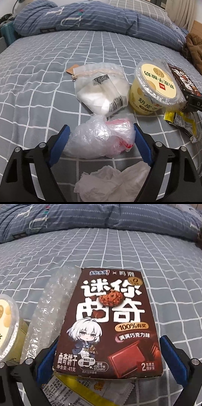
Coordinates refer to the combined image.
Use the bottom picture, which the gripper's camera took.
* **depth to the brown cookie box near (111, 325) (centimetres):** 10
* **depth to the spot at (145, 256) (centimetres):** 31
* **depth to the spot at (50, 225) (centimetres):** 50
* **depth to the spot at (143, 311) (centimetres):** 11
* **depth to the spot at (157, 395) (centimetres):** 10
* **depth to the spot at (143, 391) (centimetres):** 10
